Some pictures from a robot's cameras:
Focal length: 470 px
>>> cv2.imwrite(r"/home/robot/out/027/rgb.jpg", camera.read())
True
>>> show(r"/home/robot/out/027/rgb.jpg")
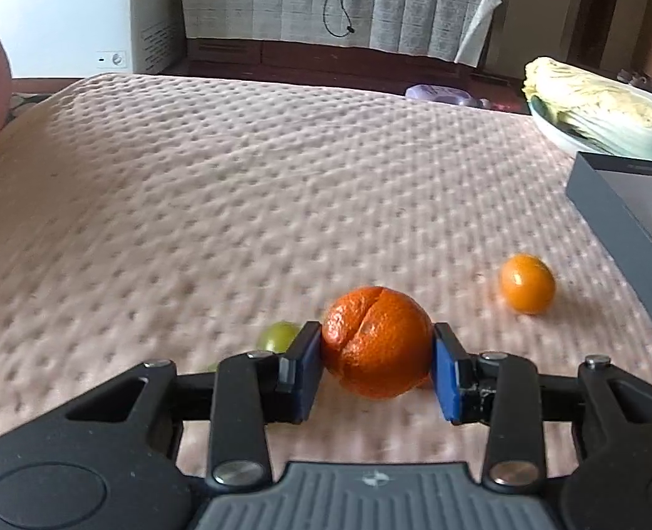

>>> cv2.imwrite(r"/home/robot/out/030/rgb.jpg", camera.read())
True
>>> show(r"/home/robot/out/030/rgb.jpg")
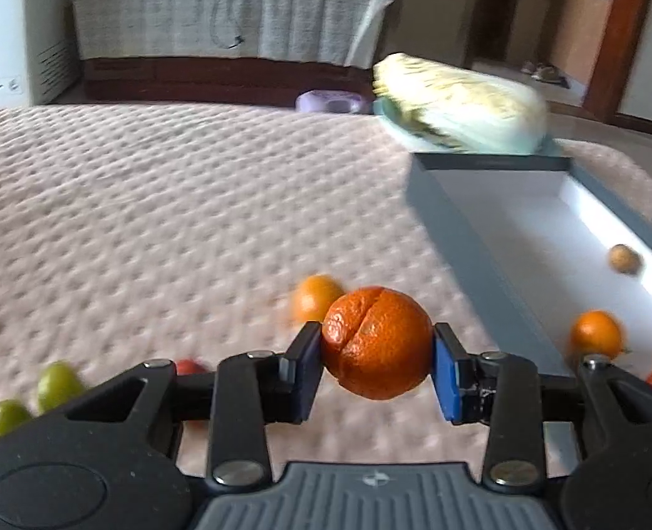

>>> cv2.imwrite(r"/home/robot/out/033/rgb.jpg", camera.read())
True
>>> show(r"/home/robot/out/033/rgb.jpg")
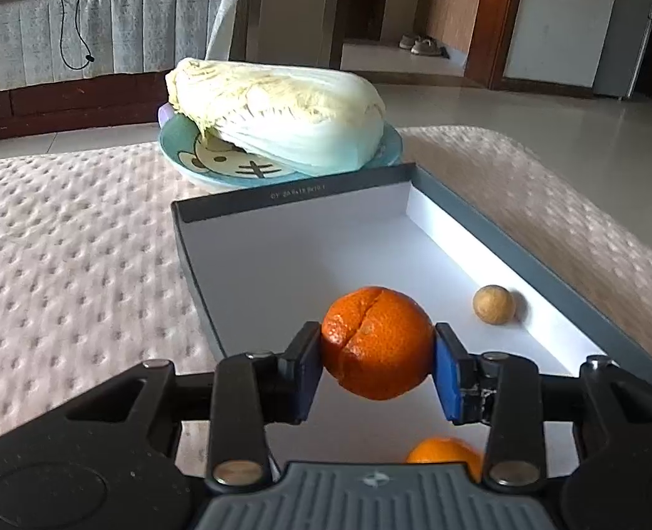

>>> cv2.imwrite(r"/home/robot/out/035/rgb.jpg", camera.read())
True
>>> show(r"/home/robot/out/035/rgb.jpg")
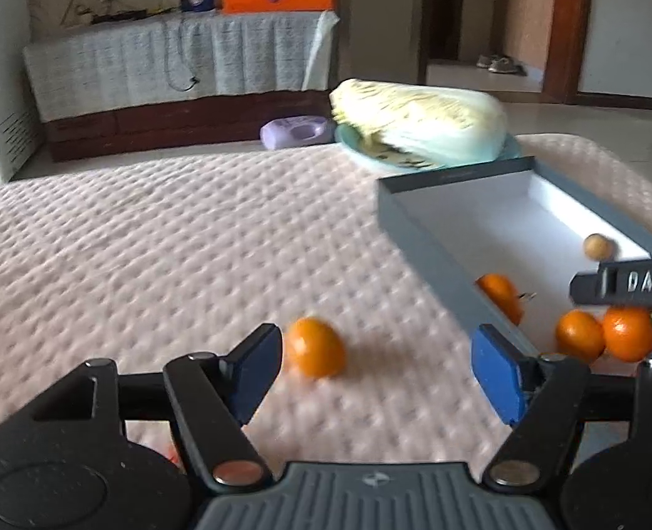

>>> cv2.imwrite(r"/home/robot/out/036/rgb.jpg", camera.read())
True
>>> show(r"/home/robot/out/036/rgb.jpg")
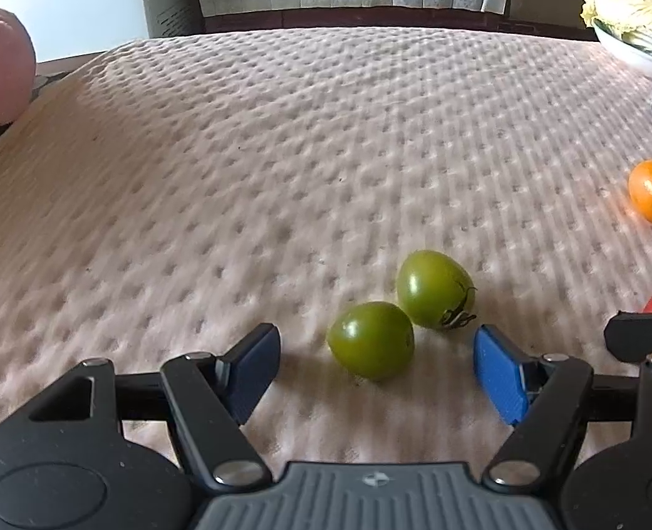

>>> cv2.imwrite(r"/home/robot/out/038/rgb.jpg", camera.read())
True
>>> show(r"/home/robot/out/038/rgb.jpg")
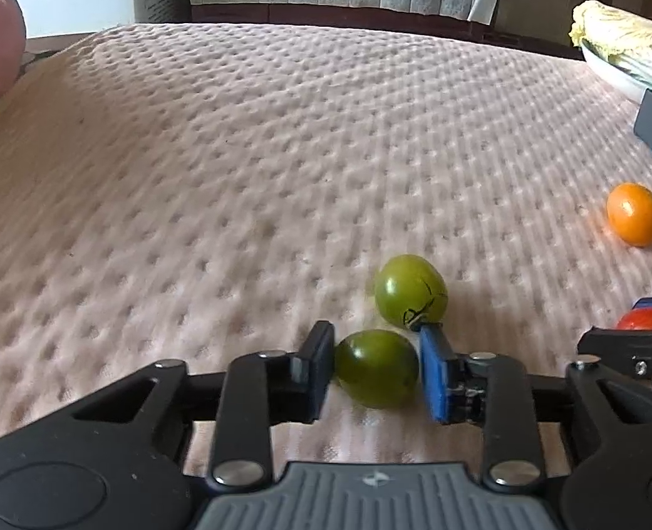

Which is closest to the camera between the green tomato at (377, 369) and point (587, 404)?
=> point (587, 404)
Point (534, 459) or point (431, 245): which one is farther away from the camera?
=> point (431, 245)
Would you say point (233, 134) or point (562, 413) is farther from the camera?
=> point (233, 134)
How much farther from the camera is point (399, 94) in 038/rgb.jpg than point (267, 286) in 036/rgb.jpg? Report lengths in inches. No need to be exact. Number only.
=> 6
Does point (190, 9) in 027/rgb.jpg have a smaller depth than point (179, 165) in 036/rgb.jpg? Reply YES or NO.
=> NO
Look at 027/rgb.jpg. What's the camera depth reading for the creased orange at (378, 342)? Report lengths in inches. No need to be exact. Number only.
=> 5
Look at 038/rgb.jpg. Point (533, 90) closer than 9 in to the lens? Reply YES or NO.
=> NO
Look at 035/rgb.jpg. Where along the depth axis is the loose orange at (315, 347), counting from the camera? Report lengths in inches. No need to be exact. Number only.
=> 10
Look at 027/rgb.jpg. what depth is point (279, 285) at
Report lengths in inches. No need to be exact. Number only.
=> 11
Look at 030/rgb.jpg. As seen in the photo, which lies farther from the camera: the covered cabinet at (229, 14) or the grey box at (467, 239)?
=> covered cabinet
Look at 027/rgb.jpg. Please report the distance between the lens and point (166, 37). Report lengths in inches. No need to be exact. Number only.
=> 70
